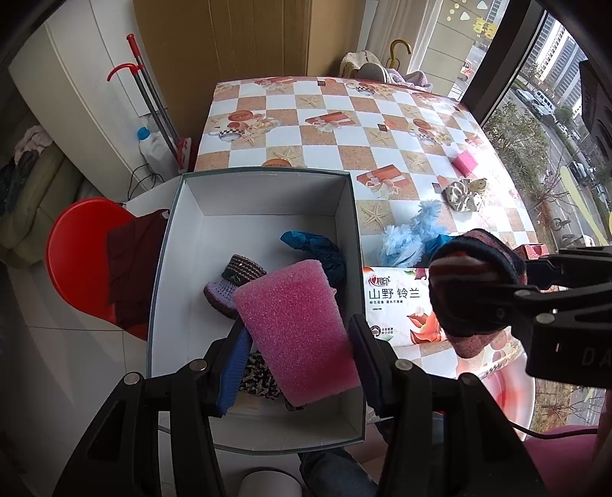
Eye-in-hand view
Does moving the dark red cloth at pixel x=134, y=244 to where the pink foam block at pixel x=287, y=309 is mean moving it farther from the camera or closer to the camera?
Closer.

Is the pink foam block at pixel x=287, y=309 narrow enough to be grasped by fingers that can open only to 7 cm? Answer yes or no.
Yes.

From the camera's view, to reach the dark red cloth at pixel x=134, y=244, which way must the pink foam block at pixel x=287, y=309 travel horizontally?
Left.

